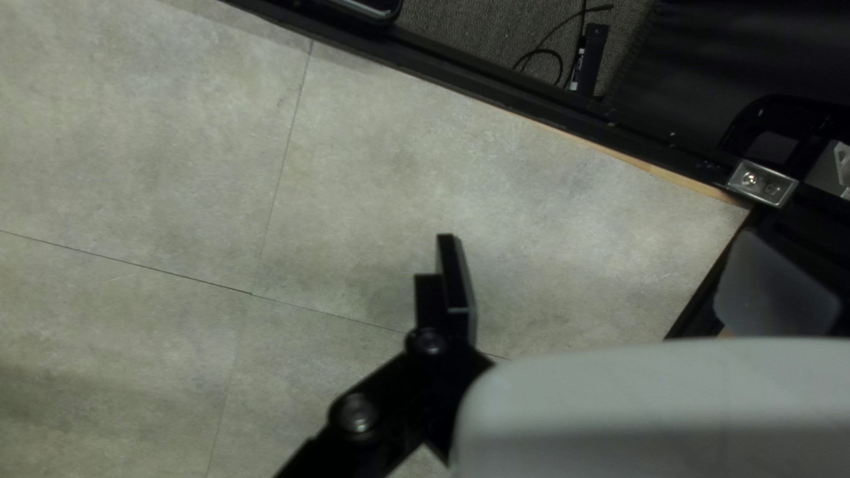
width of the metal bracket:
21 millimetres.
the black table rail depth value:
277 millimetres.
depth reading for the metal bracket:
303 millimetres.
